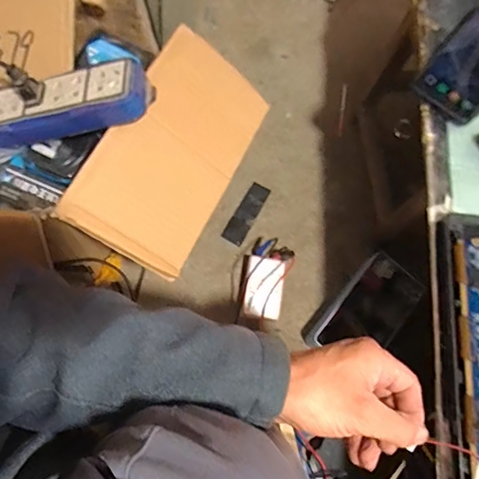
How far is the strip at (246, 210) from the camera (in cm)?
73.6
